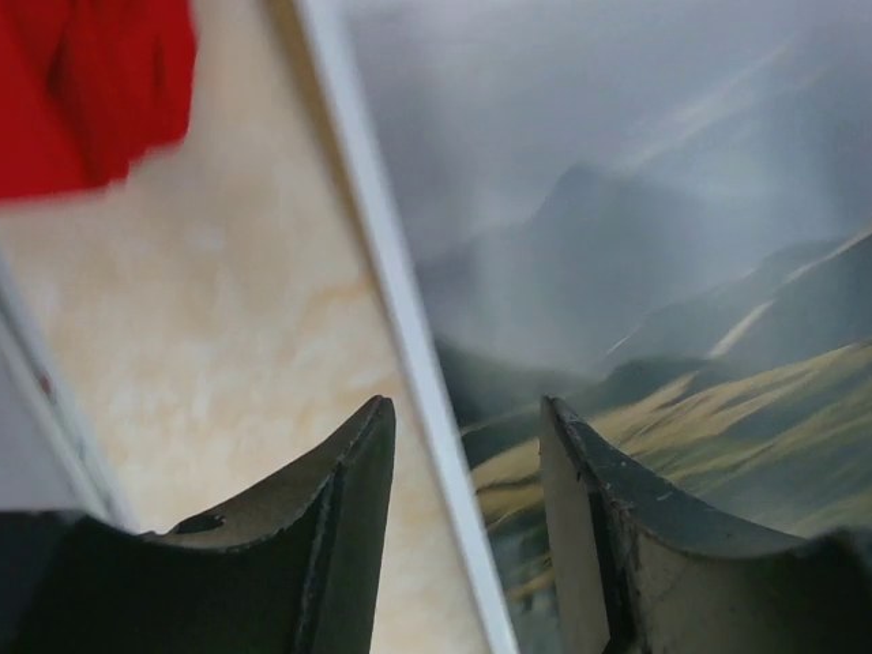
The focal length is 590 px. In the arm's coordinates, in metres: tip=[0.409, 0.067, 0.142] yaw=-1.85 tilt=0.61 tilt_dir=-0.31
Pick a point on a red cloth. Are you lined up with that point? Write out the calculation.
Red cloth: pixel (37, 87)
Spot straight below the gripper: (460, 299)
Offset right in the picture ≈ -0.134 m
Offset up in the picture ≈ 0.082 m
Picture right, in the arm's axes = (cos(yaw), sin(yaw)) = (cos(-1.85), sin(-1.85)) = (-0.276, -0.961)
Picture up, in the arm's axes = (-sin(yaw), cos(yaw)) = (0.961, -0.276)
Move = offset right × picture right + offset up × picture up = -0.134 × (-0.276, -0.961) + 0.082 × (0.961, -0.276) = (0.116, 0.106) m
New position = tip + move = (0.409, 0.067) + (0.116, 0.106) = (0.525, 0.173) m
Length of the move = √(0.116² + 0.106²) = 0.157 m
Lined up (within 0.02 m)? 0.157 ≥ 0.02, so no
